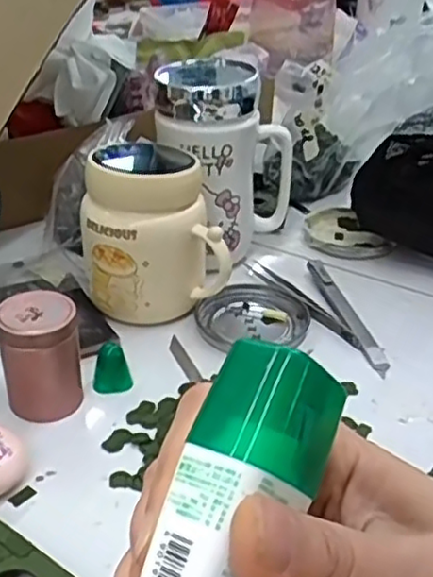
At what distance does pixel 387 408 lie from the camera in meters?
0.422

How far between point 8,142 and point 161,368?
0.864ft

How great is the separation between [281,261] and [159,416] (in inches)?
8.29

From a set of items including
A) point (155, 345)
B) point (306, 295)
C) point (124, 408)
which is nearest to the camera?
point (124, 408)

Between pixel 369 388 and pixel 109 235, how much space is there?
192 mm

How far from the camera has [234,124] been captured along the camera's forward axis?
0.506 meters

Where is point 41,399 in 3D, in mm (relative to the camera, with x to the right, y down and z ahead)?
(-102, 65, 396)

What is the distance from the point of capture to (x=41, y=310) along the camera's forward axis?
38.5 centimetres

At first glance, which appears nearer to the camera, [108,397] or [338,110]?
[108,397]

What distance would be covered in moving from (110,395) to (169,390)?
3.7 cm

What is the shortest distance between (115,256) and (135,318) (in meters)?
0.049

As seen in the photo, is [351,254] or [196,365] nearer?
[196,365]

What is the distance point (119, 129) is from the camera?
22.18 inches

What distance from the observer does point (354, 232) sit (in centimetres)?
60.9

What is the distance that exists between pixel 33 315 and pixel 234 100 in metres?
0.220

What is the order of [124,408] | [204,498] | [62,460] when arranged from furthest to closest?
[124,408], [62,460], [204,498]

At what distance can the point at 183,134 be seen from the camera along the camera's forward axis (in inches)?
19.41

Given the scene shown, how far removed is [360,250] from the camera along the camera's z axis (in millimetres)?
587

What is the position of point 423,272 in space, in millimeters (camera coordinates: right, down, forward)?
(164, -12, 563)

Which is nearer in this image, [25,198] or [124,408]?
[124,408]

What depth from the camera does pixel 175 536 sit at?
143 mm

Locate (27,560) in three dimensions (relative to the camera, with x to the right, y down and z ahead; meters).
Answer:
(-0.084, 0.121, 0.296)

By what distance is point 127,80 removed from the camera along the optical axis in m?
0.653
